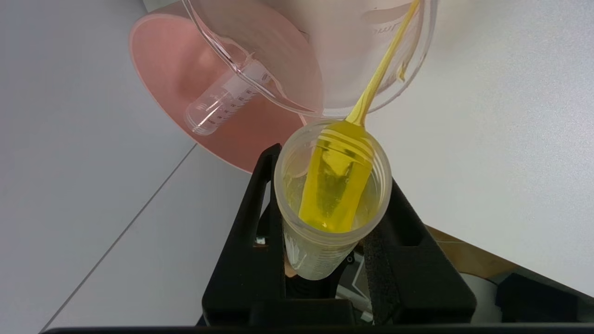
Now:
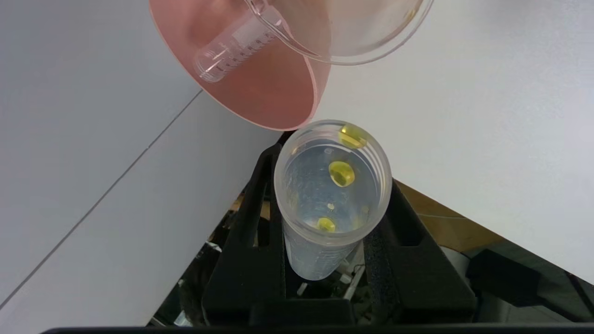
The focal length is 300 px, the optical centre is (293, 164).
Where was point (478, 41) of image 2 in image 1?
[479, 74]
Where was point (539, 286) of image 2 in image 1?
[579, 310]
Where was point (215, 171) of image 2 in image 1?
[219, 218]
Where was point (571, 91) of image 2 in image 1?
[592, 118]
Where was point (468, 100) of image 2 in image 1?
[476, 133]
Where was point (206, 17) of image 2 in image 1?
[195, 71]
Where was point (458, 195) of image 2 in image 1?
[477, 231]
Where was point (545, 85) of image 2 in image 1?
[560, 113]
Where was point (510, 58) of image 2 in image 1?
[517, 88]
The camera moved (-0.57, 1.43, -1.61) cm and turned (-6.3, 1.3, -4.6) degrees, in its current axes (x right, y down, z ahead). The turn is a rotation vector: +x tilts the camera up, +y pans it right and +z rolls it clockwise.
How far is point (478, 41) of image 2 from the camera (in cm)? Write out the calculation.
Same point in image 1: (479, 74)
Lens distortion: small
Corrected for the turn = (479, 74) rotated by (6.3, -1.3, 4.6) degrees = (484, 54)
Disparity in y = 54 − 41 = 13 px
Pixels from centre = 54 − 164 = -110 px
Depth = (focal length × move down − pixels from centre × move ahead) ÷ disparity = (300 × 1.43 − (-110) × (-1.61)) ÷ 13 = (429 − 177.1) ÷ 13 = 251.9 ÷ 13 = 19.4 cm
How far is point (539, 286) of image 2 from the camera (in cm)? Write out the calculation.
Same point in image 1: (579, 310)
Lens distortion: small
Corrected for the turn = (579, 310) rotated by (6.3, -1.3, 4.6) degrees = (543, 289)
Disparity in x = 543 − 539 = 4 px, too small to triangulate
Estimated depth ≈ 207.9 cm
